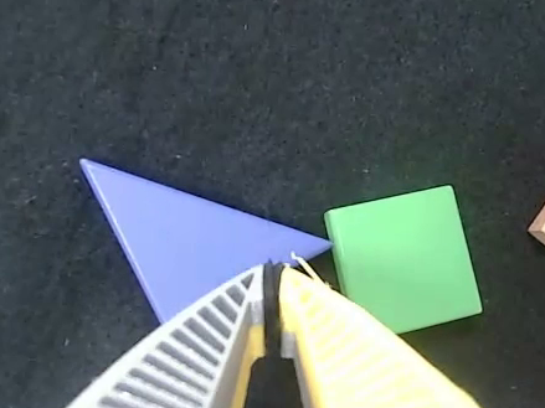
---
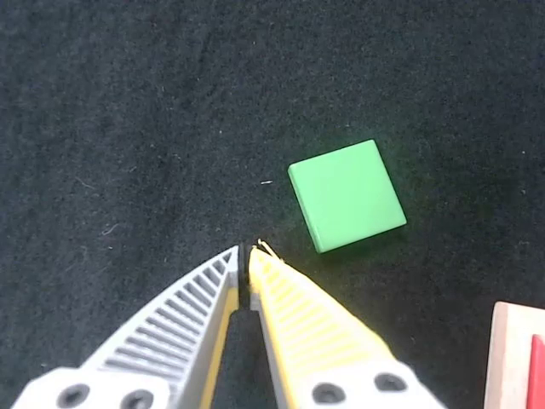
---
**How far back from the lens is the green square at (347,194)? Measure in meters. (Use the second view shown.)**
0.145 m

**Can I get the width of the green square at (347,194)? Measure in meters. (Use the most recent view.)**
0.035 m

